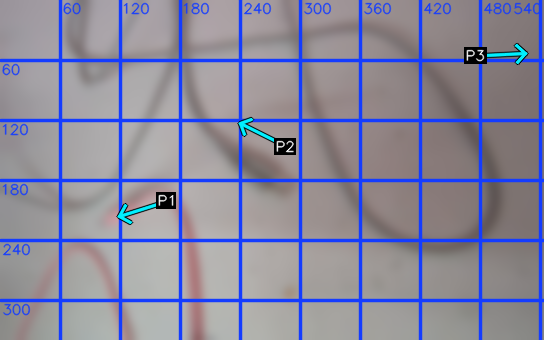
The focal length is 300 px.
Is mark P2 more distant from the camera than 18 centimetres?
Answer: Yes.
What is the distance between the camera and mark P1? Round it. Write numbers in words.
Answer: Twenty-two centimetres.
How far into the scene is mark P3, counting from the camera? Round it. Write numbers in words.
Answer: Twenty-one centimetres.
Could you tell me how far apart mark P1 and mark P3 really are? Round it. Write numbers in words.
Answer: Twenty-eight centimetres.
